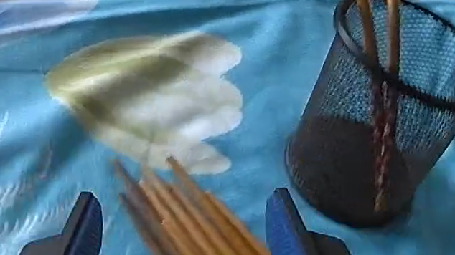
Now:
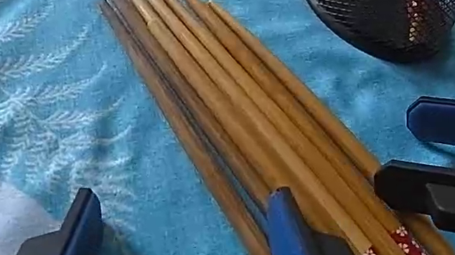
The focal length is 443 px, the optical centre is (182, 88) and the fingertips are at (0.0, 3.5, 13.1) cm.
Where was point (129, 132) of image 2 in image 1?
out of view
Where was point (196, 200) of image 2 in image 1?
out of view
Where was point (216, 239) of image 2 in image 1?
out of view
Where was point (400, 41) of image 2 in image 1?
[367, 212]
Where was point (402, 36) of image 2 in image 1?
[370, 208]
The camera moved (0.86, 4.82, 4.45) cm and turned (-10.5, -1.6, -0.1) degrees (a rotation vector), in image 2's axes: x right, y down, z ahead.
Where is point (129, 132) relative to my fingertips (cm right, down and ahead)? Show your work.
In image 1: out of view, so can't triangulate
Depth ≈ 14.6 cm
Right of the camera = (x − centre x) × depth / focal length = (129 − 182) × 14.6 / 443 = -1.7 cm
Down from the camera = (y − centre y) × depth / focal length = (132 − 88) × 14.6 / 443 = 1.5 cm
From the fingertips = (right, down, depth) − fingertips = (-1.7, 1.5, 14.6) − (0.0, 3.5, 13.1) = (-1.7, -2.0, 1.5) cm
Would the fingertips close on that exact spot? no
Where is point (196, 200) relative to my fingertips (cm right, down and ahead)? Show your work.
In image 1: out of view, so can't triangulate
Depth ≈ 13.4 cm
Right of the camera = (x − centre x) × depth / focal length = (196 − 182) × 13.4 / 443 = 0.4 cm
Down from the camera = (y − centre y) × depth / focal length = (200 − 88) × 13.4 / 443 = 3.4 cm
From the fingertips = (right, down, depth) − fingertips = (0.4, 3.4, 13.4) − (0.0, 3.5, 13.1) = (0.4, -0.1, 0.3) cm
Would the fingertips close on that exact spot? yes
